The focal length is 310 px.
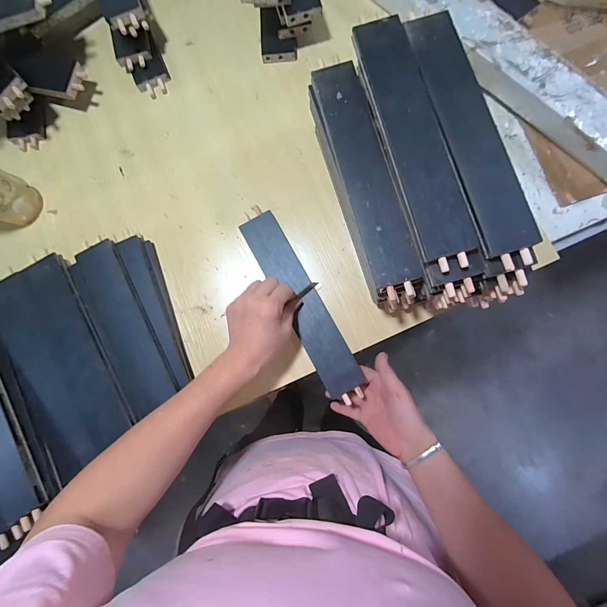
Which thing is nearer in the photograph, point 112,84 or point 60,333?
point 60,333

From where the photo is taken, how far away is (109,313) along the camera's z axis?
0.42 m

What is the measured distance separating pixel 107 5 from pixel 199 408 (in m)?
0.60

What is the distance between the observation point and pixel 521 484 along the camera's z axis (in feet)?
4.01

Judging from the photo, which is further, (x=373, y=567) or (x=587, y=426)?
(x=587, y=426)

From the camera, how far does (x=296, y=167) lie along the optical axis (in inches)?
19.41

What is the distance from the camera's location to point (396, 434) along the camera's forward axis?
398mm

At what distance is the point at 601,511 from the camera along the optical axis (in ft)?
3.96

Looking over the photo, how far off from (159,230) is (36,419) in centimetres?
30.2

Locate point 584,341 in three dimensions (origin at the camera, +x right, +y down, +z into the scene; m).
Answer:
(1.184, 0.160, 1.308)

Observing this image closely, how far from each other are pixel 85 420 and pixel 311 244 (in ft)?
1.27

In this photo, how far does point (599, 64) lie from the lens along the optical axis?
491mm

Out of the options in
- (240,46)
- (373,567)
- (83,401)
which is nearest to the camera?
(373,567)

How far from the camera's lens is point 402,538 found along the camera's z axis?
328 mm

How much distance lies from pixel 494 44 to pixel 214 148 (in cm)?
44.9

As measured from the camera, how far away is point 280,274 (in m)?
0.45

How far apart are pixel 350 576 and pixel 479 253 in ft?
1.01

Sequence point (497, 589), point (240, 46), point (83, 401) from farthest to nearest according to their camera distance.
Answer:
1. point (240, 46)
2. point (83, 401)
3. point (497, 589)

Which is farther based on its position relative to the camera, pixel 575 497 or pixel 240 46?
pixel 575 497

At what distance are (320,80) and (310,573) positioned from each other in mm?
495

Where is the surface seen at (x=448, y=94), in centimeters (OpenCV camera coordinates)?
(15.7, -22.7, 33.7)

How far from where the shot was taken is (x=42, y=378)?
408 mm

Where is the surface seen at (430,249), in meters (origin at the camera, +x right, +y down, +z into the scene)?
(0.133, -0.057, 0.325)
